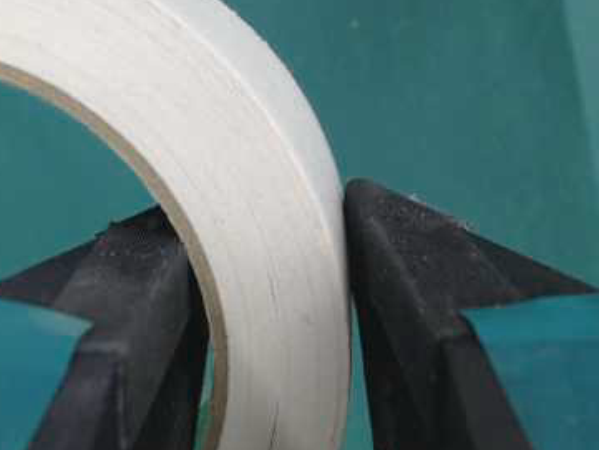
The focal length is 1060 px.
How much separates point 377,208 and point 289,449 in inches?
1.24

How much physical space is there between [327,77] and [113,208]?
8.3cm

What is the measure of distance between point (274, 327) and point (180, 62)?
1.31 inches

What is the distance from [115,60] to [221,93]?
0.48 inches

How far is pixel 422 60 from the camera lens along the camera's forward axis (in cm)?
34.5

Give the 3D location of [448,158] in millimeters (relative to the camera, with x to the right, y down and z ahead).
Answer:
(48, -21, 343)

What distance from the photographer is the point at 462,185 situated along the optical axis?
0.342 metres

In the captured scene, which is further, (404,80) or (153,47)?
(404,80)

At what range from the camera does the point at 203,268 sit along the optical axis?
12.2cm

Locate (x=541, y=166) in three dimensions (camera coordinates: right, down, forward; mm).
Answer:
(77, -19, 341)

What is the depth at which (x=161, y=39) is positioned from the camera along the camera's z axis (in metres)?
0.115

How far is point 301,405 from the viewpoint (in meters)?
0.130

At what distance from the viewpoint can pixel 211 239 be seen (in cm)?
12.1

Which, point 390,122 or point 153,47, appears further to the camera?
point 390,122

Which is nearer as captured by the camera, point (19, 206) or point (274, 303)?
point (274, 303)

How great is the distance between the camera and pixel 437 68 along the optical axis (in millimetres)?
345

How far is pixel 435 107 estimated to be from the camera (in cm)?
34.4

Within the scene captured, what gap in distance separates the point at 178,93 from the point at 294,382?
0.124ft

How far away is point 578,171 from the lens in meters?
0.341

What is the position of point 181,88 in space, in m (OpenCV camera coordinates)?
(-0.013, -0.015, 0.117)

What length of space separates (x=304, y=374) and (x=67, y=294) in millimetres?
37
